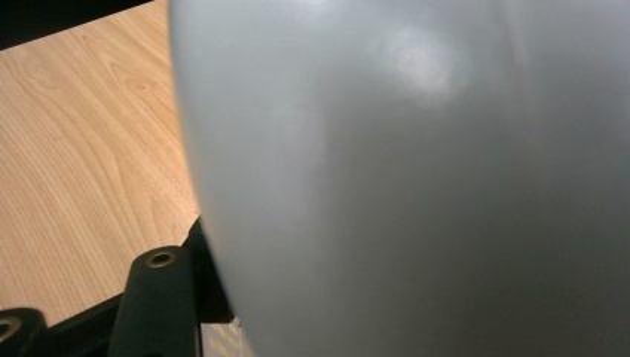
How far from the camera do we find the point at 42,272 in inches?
8.34

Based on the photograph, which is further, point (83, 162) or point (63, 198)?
point (83, 162)

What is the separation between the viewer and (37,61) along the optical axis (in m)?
0.351

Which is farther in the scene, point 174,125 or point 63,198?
point 174,125

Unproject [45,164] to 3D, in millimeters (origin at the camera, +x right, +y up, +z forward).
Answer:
(-224, 11, 266)

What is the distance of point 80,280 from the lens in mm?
210

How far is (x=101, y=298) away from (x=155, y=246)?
4.3cm

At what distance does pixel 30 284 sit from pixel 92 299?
0.145ft

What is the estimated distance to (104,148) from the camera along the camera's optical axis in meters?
0.279

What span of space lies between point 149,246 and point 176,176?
0.203 feet

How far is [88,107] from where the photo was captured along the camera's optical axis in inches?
12.16

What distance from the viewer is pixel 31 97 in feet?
1.033

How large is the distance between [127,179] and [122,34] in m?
0.232

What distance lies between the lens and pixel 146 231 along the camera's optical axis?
0.762ft

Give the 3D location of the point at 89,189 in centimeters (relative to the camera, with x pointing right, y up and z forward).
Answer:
(-17.7, -0.9, 25.2)

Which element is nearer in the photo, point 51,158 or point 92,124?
point 51,158

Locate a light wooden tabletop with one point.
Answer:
[82,149]

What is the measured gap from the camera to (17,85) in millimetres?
326
